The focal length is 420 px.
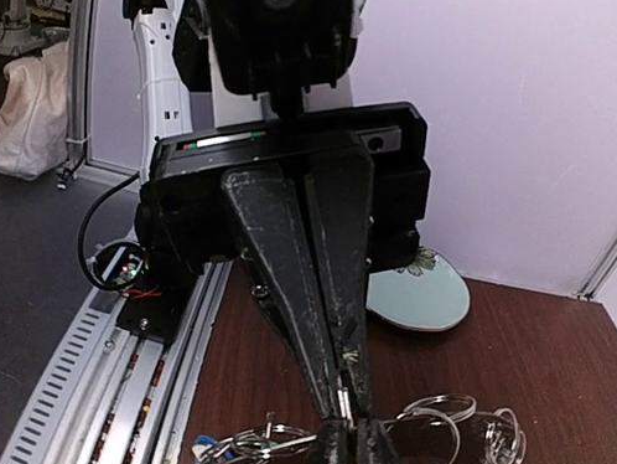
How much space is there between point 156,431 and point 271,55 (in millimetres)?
371

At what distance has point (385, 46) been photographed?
1.756ft

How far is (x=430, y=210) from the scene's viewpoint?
0.674 metres

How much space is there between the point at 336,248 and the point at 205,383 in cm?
35.3

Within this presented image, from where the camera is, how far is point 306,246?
0.378 ft

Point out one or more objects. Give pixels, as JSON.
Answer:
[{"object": "keyring", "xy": [439, 419]}]

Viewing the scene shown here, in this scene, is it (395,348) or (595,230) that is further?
(595,230)

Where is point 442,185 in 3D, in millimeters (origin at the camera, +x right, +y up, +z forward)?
(215, 74, 649)

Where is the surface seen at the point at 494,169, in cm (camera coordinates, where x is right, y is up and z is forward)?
(29.9, 10.0, 62.5)

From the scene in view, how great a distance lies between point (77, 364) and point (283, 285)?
0.378m

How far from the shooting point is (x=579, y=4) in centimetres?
45.7

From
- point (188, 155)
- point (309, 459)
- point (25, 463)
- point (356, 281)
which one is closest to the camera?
point (309, 459)

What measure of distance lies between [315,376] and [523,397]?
49.8 cm

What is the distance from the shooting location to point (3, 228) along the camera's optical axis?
19.17 inches

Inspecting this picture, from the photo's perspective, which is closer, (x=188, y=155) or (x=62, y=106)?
(x=188, y=155)

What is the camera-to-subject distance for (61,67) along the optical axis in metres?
0.583

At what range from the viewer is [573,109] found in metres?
0.554

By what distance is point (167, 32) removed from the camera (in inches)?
15.77
